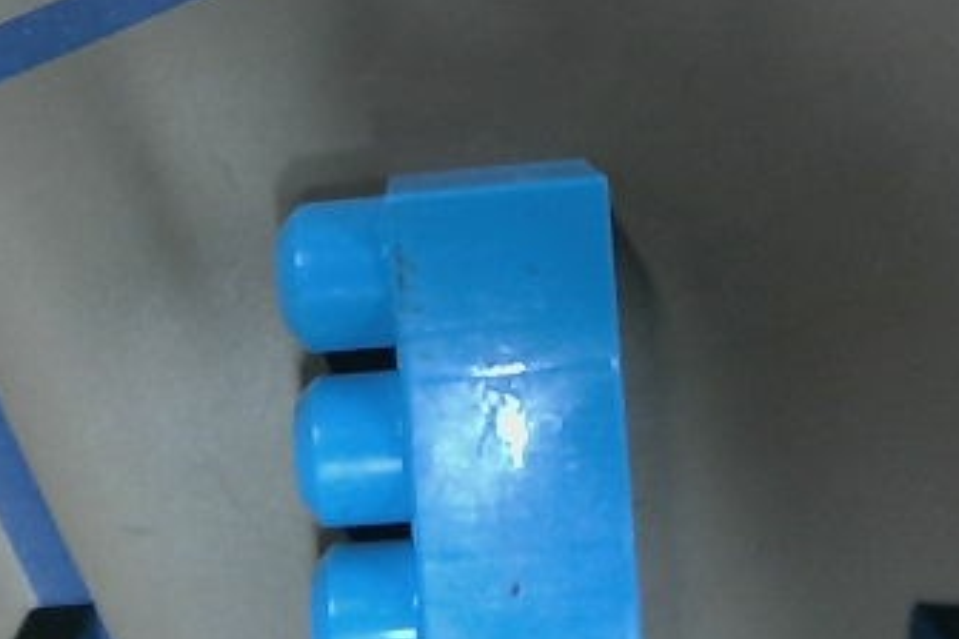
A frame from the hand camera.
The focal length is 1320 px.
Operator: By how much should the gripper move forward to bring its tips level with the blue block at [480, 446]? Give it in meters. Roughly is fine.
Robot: Close to 0.06 meters.
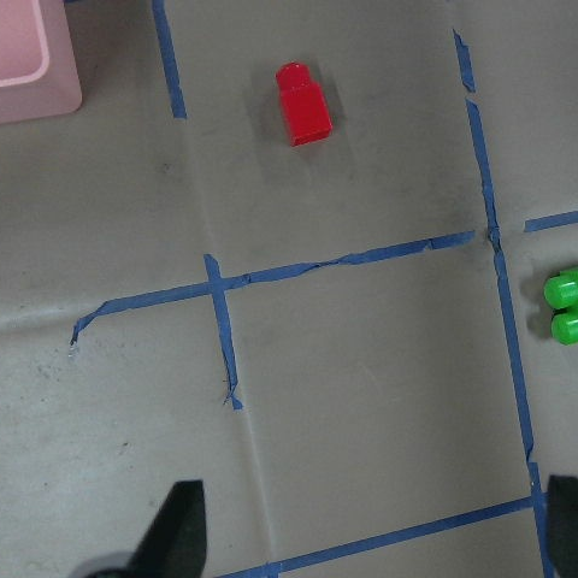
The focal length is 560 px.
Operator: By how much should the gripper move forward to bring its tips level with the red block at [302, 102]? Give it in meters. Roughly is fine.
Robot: Close to 0.28 meters.
